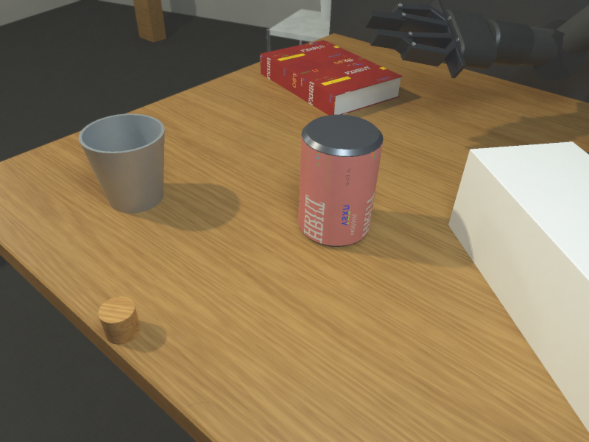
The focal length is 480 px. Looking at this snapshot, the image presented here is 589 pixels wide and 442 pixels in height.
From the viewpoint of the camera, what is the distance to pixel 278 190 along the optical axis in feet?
1.807

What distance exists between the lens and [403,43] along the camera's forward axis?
22.02 inches

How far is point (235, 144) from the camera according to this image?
0.630 metres

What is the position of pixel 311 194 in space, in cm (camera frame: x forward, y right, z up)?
(44.6, 1.6, 2.4)

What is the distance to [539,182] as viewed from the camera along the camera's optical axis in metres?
0.408

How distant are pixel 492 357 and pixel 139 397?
1.153 meters

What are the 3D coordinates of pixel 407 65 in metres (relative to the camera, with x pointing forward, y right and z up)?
(0.867, 0.203, 0.279)

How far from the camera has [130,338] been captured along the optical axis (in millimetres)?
381

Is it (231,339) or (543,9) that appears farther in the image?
(543,9)

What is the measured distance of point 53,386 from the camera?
1.326 meters

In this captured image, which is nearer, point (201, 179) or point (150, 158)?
point (150, 158)

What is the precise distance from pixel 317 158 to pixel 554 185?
200 mm

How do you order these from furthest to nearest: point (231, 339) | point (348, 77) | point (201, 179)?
point (348, 77) → point (201, 179) → point (231, 339)

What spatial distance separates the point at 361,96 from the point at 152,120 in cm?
33.0

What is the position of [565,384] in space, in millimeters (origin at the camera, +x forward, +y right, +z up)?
(350, 197, -119)

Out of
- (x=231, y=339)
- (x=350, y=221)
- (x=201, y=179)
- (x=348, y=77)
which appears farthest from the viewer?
(x=348, y=77)

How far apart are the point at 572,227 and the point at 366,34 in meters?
0.707

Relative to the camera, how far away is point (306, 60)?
0.780 metres

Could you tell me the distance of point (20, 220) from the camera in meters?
0.497

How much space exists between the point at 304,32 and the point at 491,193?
130.2 centimetres

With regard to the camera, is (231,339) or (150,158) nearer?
(231,339)

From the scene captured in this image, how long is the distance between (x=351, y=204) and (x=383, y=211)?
0.094 metres

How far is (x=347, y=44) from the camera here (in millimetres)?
950
